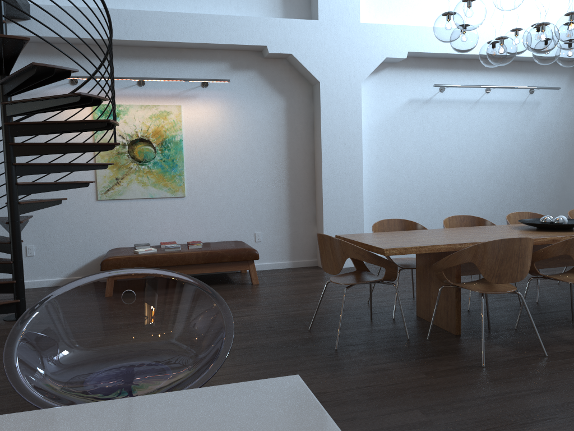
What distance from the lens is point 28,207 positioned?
4.96m

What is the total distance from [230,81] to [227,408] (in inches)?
244

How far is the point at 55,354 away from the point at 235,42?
570cm

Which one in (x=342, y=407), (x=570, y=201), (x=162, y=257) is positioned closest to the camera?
(x=342, y=407)

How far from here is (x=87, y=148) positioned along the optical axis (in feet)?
16.2

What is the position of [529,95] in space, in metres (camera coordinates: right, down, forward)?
(3.87, -1.91, 7.92)

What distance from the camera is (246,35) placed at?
20.9 feet

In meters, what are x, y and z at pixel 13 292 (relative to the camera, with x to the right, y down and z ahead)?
(-2.62, 0.74, 4.77)

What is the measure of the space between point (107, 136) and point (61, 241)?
1.44 metres

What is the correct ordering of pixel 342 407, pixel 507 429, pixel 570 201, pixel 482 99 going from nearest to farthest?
pixel 507 429 < pixel 342 407 < pixel 482 99 < pixel 570 201

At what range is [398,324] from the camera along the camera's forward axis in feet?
13.9

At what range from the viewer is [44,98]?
4.39 meters

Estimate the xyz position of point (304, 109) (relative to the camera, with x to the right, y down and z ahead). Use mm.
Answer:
(247, -1487, 6960)

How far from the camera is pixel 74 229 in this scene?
6275 mm

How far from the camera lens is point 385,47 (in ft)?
22.6

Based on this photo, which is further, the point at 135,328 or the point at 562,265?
the point at 562,265

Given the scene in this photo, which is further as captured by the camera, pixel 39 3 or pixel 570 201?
pixel 570 201

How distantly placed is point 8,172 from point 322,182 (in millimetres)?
3753

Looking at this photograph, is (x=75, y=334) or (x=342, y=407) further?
(x=342, y=407)

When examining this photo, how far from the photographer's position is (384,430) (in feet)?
8.10

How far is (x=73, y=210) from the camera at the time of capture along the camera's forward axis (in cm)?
625

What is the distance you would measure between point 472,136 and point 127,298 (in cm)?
555

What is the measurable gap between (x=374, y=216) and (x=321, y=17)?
9.43 feet
